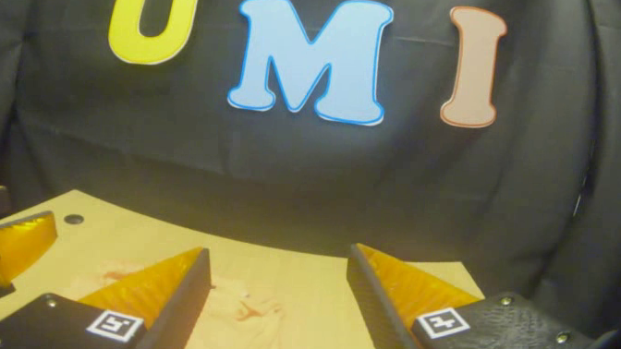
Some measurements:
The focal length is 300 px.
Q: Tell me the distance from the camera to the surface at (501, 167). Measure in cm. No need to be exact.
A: I'd say 60 cm.
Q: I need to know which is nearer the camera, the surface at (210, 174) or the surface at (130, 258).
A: The surface at (130, 258) sits closer.
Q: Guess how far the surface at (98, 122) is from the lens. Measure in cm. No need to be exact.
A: I'd say 65 cm.
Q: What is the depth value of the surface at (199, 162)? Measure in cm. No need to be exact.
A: The camera is 66 cm from the surface at (199, 162).
